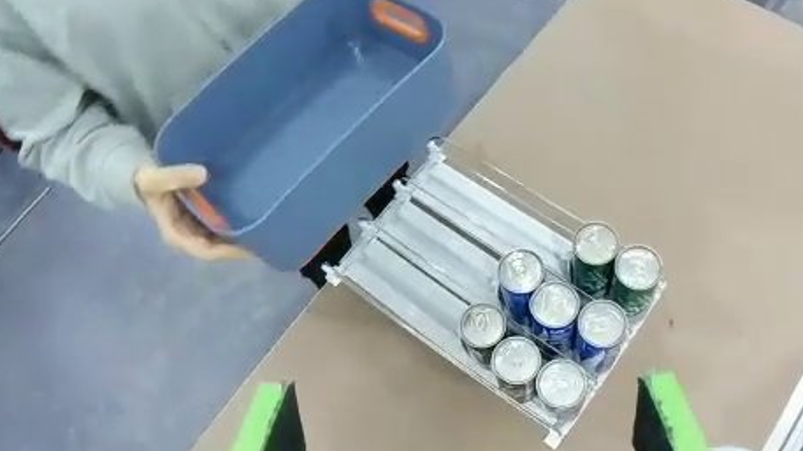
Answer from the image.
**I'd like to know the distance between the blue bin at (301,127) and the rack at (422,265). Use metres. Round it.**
That's roughly 0.24 metres.

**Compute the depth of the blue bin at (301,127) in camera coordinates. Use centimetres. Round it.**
Its depth is about 74 centimetres.

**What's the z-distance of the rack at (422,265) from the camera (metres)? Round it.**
The depth is 0.84 metres.

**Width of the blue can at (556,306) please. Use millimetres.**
Probably around 46 millimetres.

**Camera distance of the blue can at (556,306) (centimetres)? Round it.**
Its depth is about 65 centimetres.

